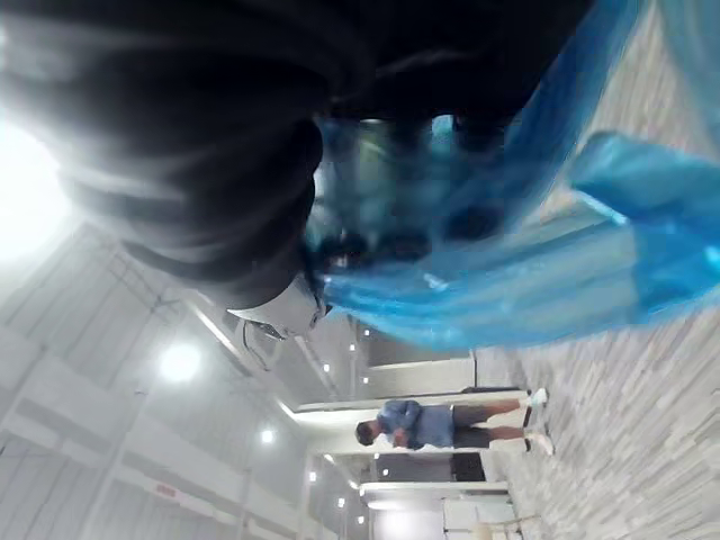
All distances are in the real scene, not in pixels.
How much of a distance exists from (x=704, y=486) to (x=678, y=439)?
0.538ft

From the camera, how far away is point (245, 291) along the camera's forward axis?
0.103 meters

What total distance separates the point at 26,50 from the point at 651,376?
1.877 meters

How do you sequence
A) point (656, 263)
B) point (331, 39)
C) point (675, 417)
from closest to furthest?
point (331, 39)
point (656, 263)
point (675, 417)

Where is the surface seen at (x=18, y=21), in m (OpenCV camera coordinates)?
(-0.046, -0.036, 0.046)

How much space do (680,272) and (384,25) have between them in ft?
0.614

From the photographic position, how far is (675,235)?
0.555 ft

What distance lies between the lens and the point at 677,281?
0.553 ft

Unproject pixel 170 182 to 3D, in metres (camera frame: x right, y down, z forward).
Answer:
(-0.035, -0.019, 0.067)

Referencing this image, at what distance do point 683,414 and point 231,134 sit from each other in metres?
1.730

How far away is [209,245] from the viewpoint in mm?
82

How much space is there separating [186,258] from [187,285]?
0.010 m

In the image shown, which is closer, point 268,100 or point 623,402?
point 268,100

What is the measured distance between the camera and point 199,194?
0.229 feet

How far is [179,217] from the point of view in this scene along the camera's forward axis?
0.074m

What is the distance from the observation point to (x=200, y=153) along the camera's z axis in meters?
0.063

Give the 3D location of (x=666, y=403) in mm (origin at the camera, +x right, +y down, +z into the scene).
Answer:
(1208, 461, 1286)

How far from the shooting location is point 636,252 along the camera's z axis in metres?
0.178

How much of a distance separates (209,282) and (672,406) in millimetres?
1767

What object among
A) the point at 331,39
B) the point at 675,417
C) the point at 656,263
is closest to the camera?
the point at 331,39

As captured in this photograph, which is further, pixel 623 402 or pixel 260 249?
pixel 623 402

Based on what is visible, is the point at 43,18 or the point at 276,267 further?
the point at 276,267

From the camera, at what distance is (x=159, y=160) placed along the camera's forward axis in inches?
2.44
